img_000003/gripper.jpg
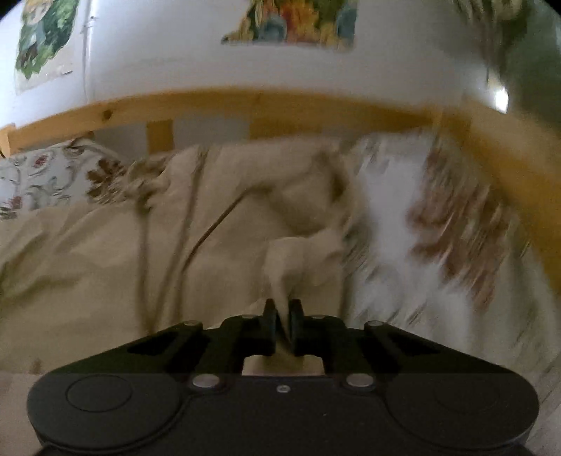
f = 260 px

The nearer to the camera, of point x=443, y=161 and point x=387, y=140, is point x=443, y=161.
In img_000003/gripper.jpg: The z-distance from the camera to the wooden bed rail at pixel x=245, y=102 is 0.38 meters.
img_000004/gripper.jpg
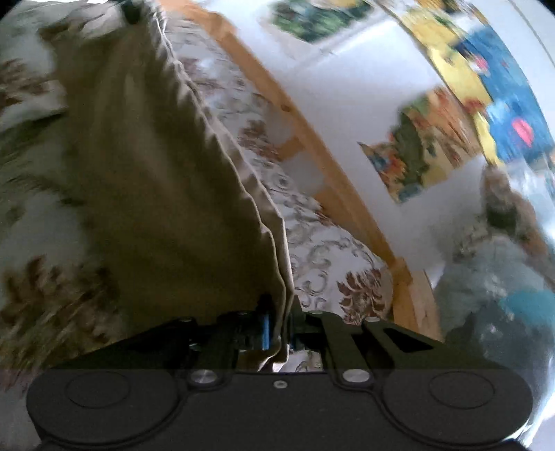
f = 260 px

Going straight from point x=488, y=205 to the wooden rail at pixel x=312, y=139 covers 0.54 meters.
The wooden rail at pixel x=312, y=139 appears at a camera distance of 0.74 meters.
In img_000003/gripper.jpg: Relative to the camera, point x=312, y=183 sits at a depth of 0.26 meters.
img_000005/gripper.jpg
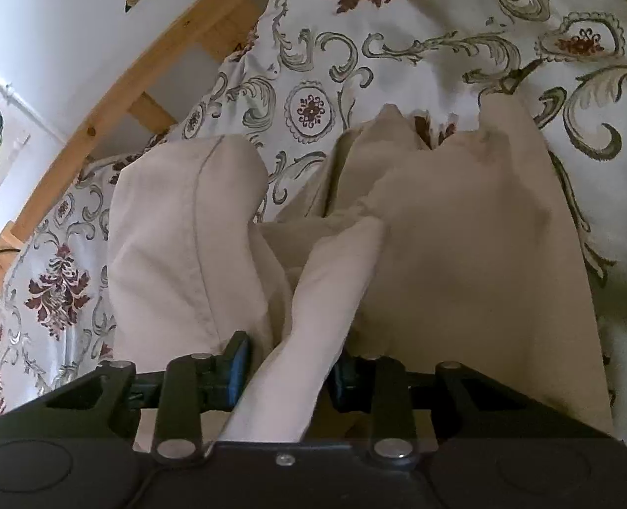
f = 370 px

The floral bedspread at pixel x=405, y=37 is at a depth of 0.30 meters.
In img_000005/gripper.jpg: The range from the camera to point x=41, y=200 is 0.66 meters.
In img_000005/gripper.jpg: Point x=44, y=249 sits 0.58 meters from the camera.
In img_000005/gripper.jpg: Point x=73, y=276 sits 0.55 meters from the camera.
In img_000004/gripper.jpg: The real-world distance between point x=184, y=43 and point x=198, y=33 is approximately 0.10 meters.
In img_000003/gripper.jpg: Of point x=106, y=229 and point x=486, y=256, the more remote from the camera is point x=106, y=229.
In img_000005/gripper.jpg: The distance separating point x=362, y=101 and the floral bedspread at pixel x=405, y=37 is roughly 0.08 meters.
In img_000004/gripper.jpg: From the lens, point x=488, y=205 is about 0.52 meters away.
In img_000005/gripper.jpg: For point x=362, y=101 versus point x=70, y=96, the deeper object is point x=70, y=96.
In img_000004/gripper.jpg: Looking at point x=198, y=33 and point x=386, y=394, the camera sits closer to point x=386, y=394.
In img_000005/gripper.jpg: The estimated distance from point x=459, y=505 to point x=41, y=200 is 0.90 meters.
